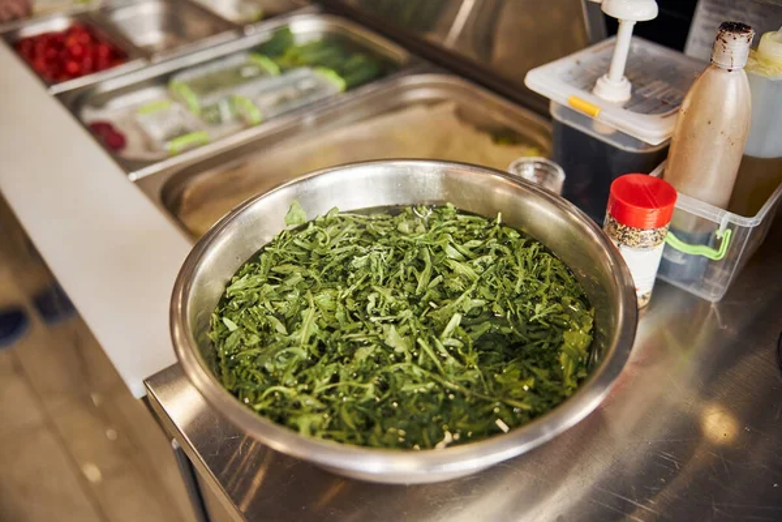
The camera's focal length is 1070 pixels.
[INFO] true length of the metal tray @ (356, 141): 0.51 meters
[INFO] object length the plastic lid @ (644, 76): 0.16 meters
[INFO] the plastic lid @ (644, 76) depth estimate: 1.10 meters
